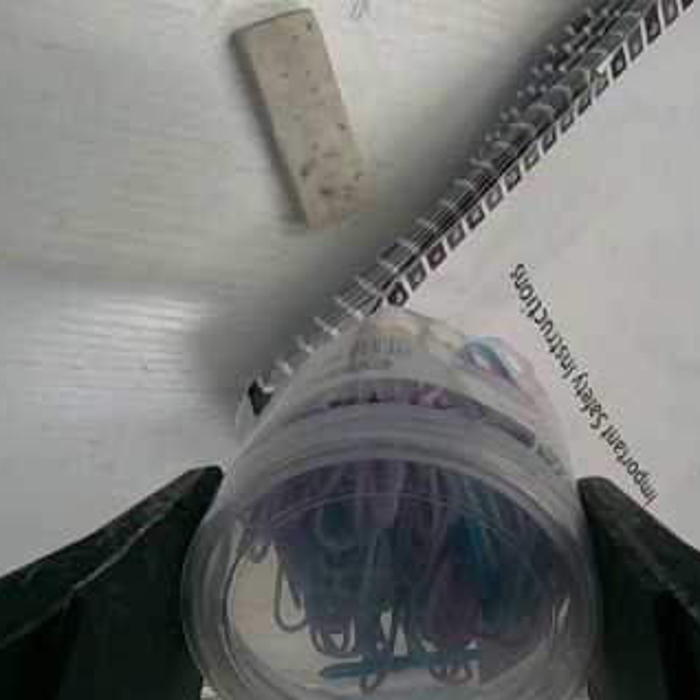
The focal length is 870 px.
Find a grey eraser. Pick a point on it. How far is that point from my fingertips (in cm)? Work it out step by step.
Where the fingertips would meet: at (399, 493), depth ≈ 14.9 cm
Grey eraser: at (282, 47), depth ≈ 22.0 cm
Forward = object depth − fingertip depth = 22.0 − 14.9 = 7.1 cm
Right of the fingertips ≈ -3.2 cm
Down from the fingertips ≈ -10.6 cm
Straight-line distance = √(forward² + right² + down²) = √(7.1² + (-3.2)² + (-10.6)²) = 13.2 cm
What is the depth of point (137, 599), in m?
0.10
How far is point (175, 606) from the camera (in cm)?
11.8
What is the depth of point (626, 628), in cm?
10.8
